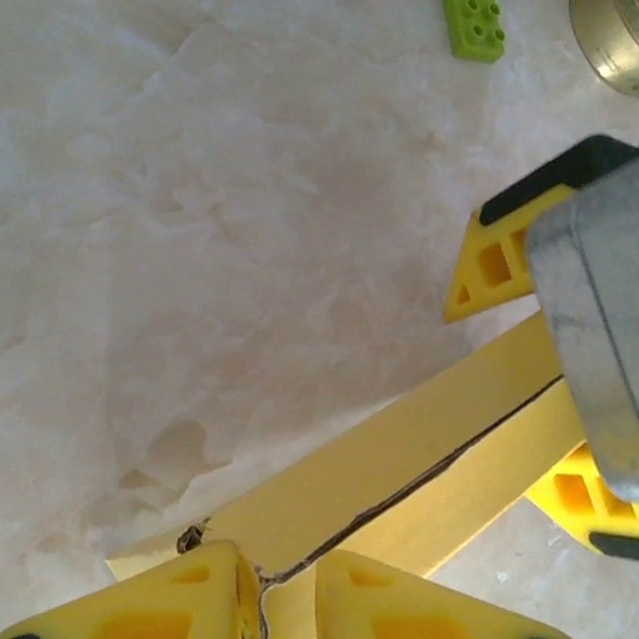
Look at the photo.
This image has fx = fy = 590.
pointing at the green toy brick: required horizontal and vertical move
Lining up the fingers on the green toy brick means moving them 10.8 cm right and 9.3 cm up.
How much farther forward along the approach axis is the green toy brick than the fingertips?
The axial distance from the jaws to the green toy brick is 30.6 cm.
